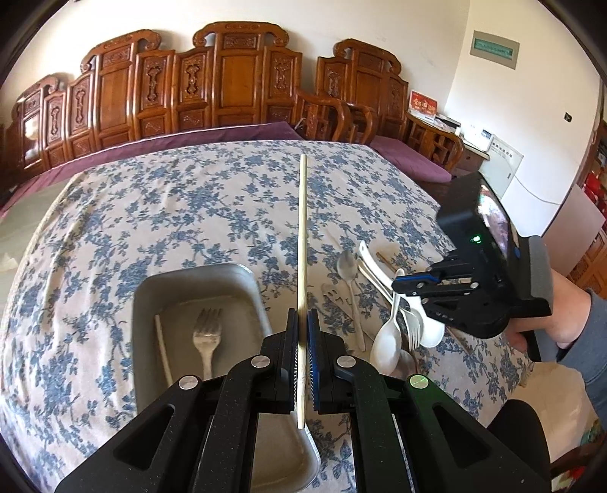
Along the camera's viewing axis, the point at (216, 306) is nine inches out.
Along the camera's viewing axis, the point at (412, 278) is nine inches out.
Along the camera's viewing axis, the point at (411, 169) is thirty-seven inches out.
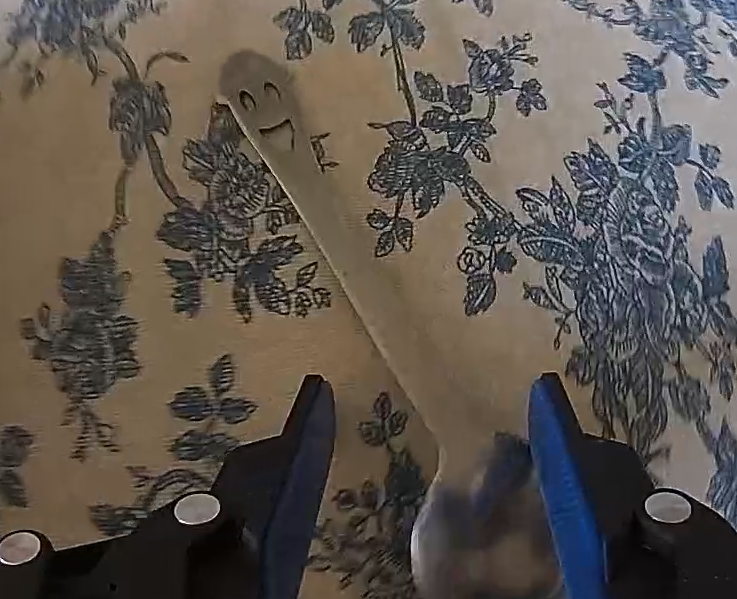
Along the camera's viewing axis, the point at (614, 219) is six inches out.
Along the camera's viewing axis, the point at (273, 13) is six inches out.
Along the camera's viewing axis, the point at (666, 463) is five inches out.
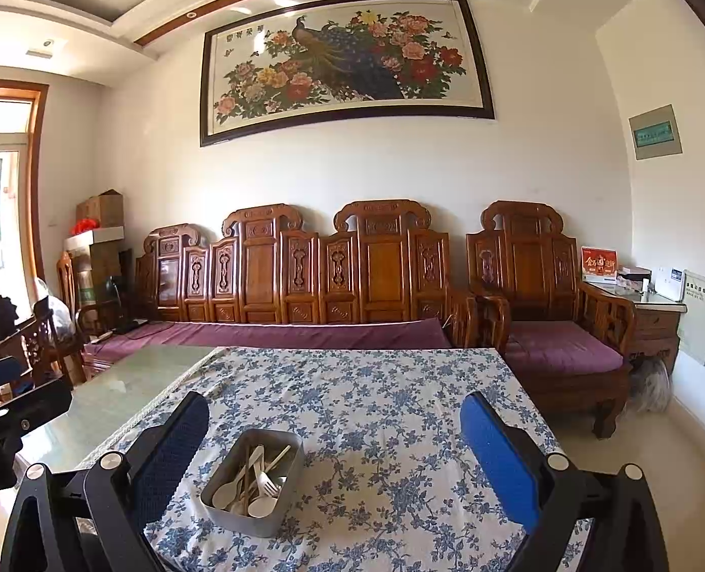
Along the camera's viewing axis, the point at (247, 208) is sixty-nine inches out.
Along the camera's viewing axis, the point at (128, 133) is seventy inches out.
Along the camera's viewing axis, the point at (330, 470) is nineteen inches out.
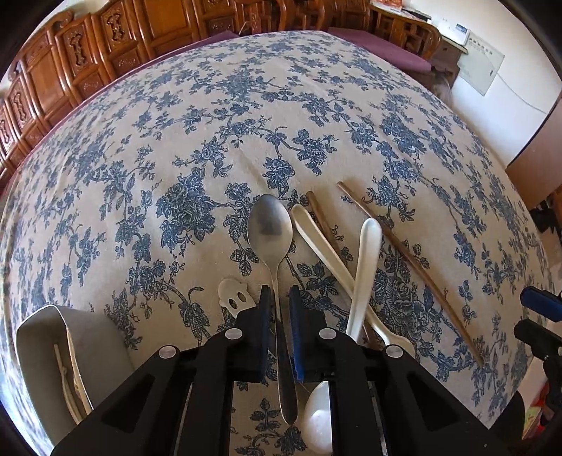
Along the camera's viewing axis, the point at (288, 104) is eight inches out.
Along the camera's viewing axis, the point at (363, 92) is nine inches out.
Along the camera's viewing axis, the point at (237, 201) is six inches out.
